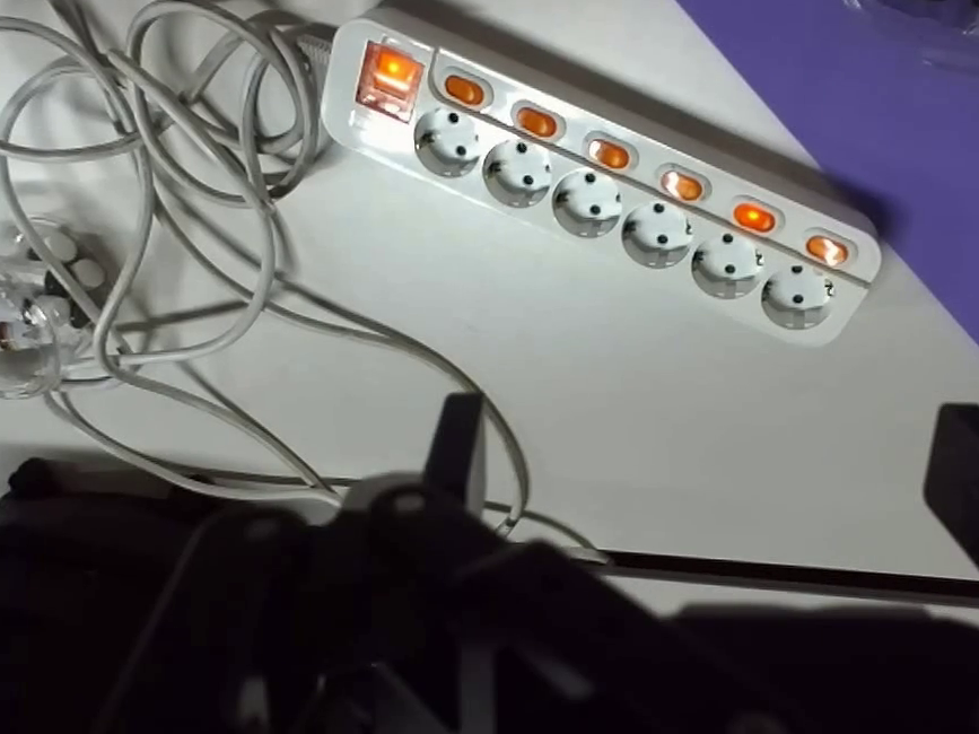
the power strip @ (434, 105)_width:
3.0 inches
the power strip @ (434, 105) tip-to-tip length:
12.4 inches
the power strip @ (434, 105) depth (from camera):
17.6 inches
